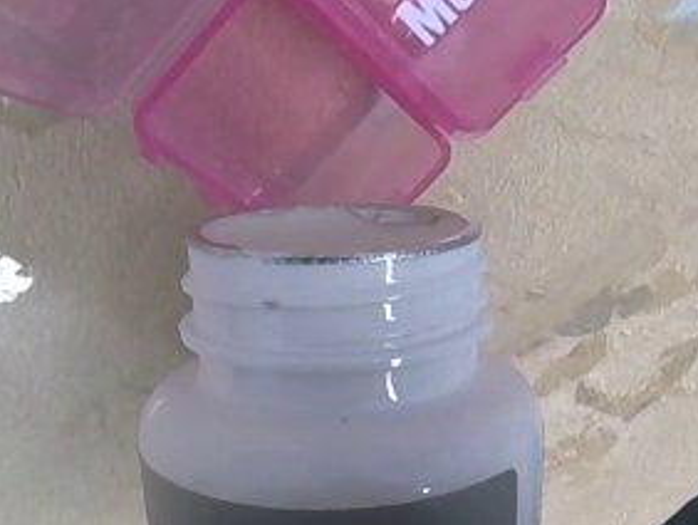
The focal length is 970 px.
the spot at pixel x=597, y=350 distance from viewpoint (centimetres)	20
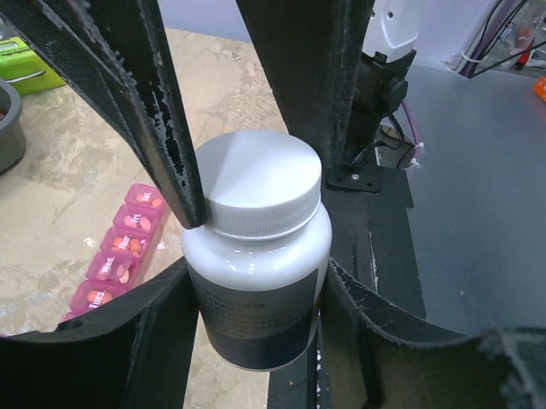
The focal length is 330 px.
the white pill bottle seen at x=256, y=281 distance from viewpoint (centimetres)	9
